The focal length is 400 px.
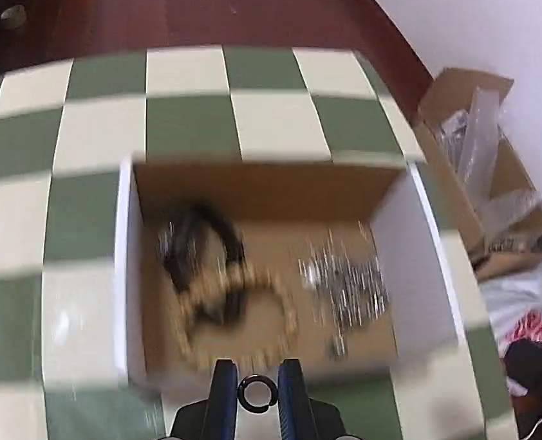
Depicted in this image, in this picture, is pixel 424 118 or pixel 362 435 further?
pixel 424 118

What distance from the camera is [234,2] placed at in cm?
125.0

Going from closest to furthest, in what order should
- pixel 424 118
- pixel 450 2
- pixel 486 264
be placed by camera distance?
pixel 486 264, pixel 424 118, pixel 450 2

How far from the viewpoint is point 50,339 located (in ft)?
0.715

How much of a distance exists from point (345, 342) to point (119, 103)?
0.895 ft

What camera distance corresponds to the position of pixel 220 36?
1.122 meters

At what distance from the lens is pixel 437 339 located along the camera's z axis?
0.216 m

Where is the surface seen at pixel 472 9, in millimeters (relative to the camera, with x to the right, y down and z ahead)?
(544, -586, 861)

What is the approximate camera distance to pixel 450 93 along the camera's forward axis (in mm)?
766

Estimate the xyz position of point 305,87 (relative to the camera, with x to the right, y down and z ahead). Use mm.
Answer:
(35, -133, 377)

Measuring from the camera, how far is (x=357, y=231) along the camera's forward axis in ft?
0.989

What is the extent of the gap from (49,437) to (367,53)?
4.408 ft

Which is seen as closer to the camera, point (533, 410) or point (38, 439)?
point (38, 439)

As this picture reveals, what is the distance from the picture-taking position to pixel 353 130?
1.178 feet

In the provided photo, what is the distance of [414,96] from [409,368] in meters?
1.098

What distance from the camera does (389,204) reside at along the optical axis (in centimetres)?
27.6

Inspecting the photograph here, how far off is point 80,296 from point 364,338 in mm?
195

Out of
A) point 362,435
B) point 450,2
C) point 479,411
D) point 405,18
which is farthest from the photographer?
point 405,18

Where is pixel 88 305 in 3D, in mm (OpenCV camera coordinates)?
(-120, 54, 235)

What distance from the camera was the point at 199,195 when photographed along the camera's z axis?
0.817 ft

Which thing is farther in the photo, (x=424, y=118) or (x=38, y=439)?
(x=424, y=118)

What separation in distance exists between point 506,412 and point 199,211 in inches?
11.25

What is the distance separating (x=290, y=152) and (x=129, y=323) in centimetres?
20.5
